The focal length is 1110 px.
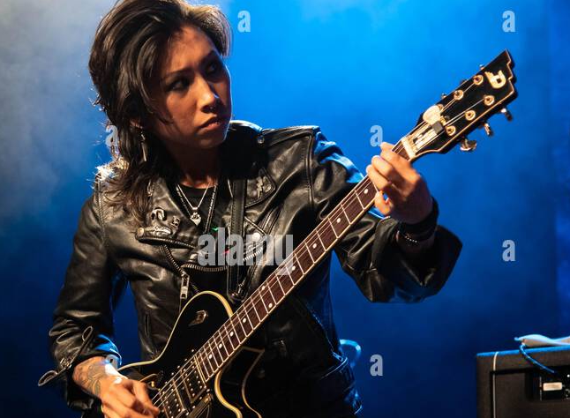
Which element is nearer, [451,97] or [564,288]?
[451,97]

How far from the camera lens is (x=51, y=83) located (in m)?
4.95

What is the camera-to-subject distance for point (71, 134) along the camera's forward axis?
492cm

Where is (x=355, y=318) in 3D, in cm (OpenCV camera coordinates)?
(31, 48, 484)

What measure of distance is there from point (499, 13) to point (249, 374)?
2.79 m

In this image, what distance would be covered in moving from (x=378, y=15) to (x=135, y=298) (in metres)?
2.49

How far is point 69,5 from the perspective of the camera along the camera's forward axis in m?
4.96

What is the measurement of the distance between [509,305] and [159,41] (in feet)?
7.78

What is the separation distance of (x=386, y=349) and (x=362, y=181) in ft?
7.69

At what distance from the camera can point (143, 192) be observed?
2.84 metres

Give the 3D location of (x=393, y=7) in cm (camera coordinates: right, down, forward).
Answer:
(46, -87, 490)

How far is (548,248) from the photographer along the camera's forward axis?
4624 millimetres

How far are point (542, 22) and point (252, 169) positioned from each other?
237 centimetres

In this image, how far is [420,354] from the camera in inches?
187

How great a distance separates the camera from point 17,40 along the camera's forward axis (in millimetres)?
4941

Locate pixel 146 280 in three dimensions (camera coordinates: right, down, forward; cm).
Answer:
(-35, 18, 278)

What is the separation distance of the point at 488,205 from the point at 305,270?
2.41m

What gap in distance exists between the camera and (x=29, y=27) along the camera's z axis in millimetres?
4951

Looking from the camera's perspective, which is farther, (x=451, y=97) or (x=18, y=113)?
(x=18, y=113)

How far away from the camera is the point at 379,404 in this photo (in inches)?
185

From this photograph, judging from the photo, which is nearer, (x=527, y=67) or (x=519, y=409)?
(x=519, y=409)
